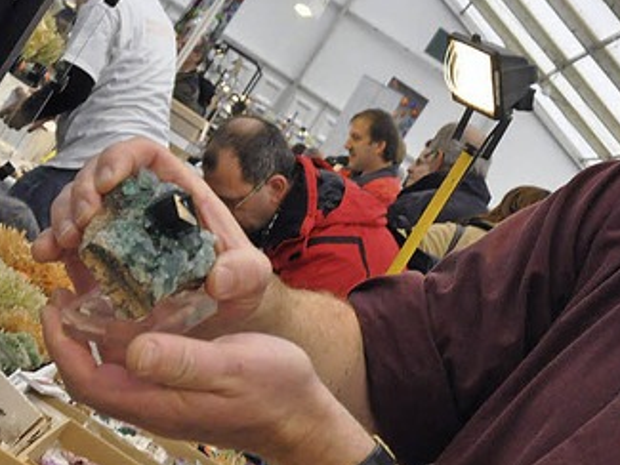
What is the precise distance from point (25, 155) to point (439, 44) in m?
17.1

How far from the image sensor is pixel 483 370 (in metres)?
1.78

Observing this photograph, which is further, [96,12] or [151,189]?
[96,12]

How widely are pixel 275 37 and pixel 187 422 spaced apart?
22028 millimetres

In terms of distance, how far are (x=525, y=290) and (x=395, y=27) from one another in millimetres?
21078

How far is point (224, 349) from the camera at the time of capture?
1129mm

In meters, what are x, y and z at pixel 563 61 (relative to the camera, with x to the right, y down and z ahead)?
(2.99, -2.02, 15.59)

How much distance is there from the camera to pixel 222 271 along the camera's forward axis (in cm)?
133

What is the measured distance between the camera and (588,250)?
1.82 meters

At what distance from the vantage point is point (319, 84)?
76.2 ft

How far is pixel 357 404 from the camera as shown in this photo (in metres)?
1.76

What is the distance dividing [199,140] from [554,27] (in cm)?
658

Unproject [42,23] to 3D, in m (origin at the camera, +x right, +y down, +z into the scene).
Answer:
(-0.72, -0.56, 3.68)

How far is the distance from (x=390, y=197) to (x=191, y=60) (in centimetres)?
556

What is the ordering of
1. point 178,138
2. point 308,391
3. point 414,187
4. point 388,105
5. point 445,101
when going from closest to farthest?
point 308,391
point 414,187
point 178,138
point 388,105
point 445,101

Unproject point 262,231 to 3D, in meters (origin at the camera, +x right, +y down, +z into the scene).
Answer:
(-0.14, 0.00, 4.11)

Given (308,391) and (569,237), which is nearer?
(308,391)

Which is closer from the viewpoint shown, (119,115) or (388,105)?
(119,115)

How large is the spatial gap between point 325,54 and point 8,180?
18.5 meters

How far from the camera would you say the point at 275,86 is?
22.7m

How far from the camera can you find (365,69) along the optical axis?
22945 mm

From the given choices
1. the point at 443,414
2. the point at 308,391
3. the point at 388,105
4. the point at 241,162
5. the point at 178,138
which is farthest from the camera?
the point at 388,105

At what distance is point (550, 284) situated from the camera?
5.95ft
